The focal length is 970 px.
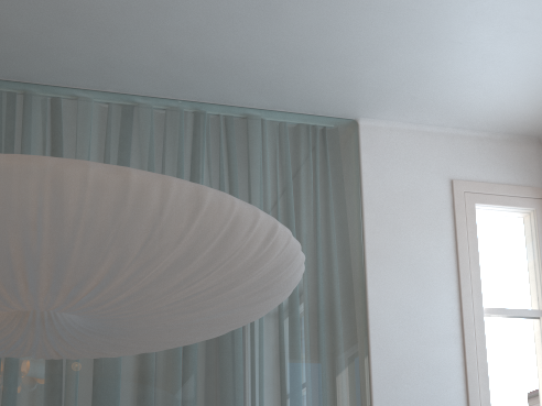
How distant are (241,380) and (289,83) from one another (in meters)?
1.28

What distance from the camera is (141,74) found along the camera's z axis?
416 cm

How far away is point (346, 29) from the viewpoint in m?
3.83

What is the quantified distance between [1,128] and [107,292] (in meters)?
1.92

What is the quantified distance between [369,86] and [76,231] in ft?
7.58

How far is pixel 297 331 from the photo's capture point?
4114 mm

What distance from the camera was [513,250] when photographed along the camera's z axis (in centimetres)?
3220

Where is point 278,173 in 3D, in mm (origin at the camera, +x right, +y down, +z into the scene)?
(34, -129, 4357)

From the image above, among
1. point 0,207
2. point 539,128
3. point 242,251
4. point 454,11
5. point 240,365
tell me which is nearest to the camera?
point 0,207

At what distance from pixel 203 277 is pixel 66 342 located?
66 cm

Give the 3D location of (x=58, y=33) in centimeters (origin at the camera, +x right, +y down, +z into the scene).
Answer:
(-80, -63, 387)

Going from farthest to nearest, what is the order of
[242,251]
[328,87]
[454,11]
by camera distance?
1. [328,87]
2. [454,11]
3. [242,251]

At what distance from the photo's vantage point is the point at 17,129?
13.6 feet

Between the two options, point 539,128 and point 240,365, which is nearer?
point 240,365

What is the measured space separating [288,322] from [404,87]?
1141 mm

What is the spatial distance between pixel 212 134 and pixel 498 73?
126 cm

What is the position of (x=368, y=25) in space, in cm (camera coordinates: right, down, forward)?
(38, -68, 381)

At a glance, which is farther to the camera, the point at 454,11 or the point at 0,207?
the point at 454,11

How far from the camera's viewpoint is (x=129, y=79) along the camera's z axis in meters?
4.20

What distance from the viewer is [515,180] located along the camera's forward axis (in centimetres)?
466

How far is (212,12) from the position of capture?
147 inches

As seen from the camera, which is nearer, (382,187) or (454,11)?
(454,11)

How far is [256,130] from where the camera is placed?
4410 millimetres
